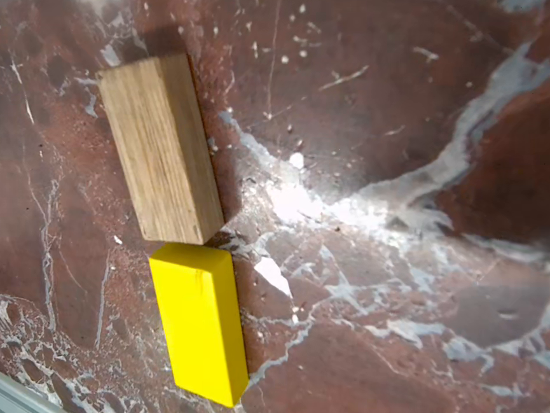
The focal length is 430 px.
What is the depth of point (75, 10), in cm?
16.0
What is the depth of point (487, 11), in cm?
9.6
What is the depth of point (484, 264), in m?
0.12
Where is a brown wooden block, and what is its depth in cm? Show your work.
Pixel: (149, 96)
Opposite edges: (141, 61), (183, 242)
Size in pixels = √((183 - 141)² + (242 - 61)²) = 186 px
Real size ≈ 5.9 cm
Distance = focal length · real size / size in pixels = 430 · 5.9 / 186 = 13.6 cm
